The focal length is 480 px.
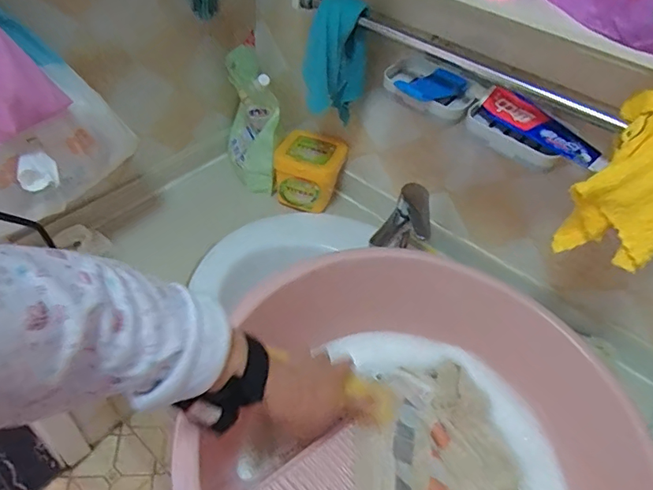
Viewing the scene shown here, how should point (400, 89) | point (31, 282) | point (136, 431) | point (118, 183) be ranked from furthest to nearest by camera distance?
point (136, 431) → point (118, 183) → point (400, 89) → point (31, 282)

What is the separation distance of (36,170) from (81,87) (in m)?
0.130

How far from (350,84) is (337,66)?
5.3cm

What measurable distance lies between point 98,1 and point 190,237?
45.9 cm

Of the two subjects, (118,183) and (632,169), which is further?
(118,183)

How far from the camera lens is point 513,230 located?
80.0cm

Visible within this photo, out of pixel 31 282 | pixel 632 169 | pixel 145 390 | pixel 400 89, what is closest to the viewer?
pixel 31 282

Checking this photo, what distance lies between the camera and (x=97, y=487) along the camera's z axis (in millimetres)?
1211

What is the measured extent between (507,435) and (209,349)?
1.424 ft

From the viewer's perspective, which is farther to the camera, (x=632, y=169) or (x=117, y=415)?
(x=117, y=415)

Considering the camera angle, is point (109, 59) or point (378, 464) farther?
point (109, 59)

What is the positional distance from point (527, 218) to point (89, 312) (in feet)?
2.193

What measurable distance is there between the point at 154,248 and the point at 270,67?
1.375ft

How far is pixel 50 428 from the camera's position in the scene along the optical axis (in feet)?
4.101

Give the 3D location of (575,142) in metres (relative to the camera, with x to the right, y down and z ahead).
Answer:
(0.305, -0.127, 0.610)

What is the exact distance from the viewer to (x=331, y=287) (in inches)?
24.63

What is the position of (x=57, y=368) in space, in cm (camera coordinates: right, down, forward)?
(-16.1, 7.4, 28.0)

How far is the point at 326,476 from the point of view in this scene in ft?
1.636

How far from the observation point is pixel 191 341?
0.356 m

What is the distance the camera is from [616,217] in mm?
531

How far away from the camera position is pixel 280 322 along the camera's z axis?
0.627 m

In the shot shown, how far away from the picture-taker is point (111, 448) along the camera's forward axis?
1.273m

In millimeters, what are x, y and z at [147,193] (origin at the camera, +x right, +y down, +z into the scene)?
(-341, -98, 887)
